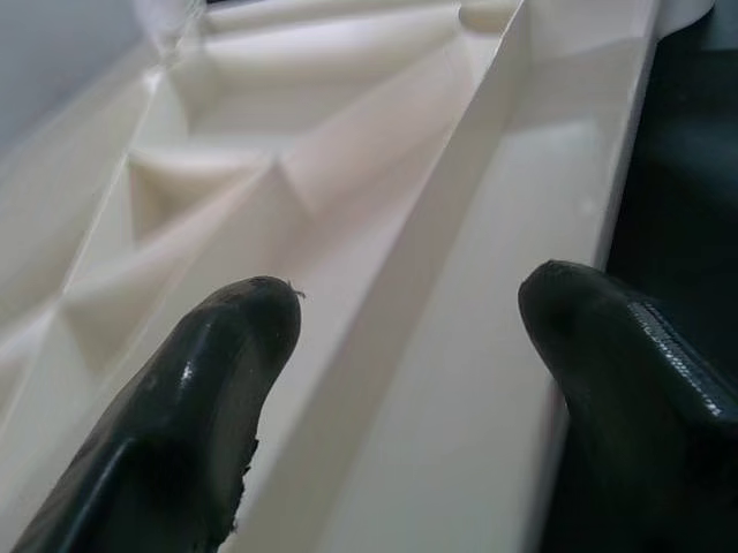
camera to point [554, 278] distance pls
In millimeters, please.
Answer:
~90 mm
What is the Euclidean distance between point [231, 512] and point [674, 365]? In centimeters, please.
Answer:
~6.5 cm
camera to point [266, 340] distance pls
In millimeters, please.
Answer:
~83 mm
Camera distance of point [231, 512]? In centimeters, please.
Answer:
~6.9 cm
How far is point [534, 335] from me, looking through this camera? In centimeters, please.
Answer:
~10.0 cm
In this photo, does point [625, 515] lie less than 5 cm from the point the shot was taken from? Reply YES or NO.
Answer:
NO
